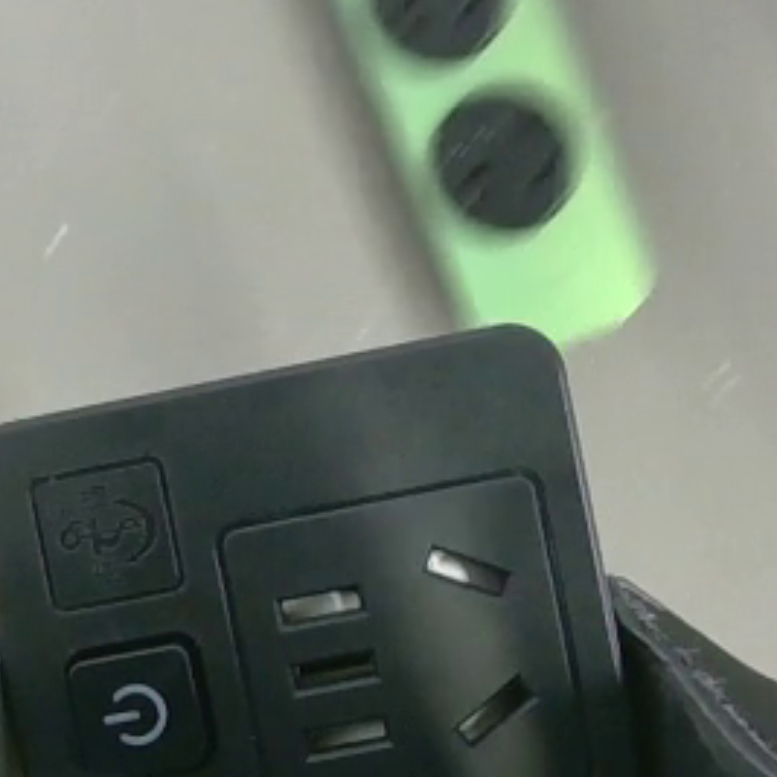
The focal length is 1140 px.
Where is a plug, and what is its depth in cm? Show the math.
Location: (321, 720)
Edge pixels: (14, 733), (610, 614)
Span in the image = sqrt((610 - 14)**2 + (733 - 614)**2) = 608 px
Actual span ~ 5.7 cm
Depth = focal length * actual span / span in the image = 1140 * 5.7 / 608 = 10.7 cm
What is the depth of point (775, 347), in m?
0.355
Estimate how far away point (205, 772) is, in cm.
10.5
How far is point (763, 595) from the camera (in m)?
0.354
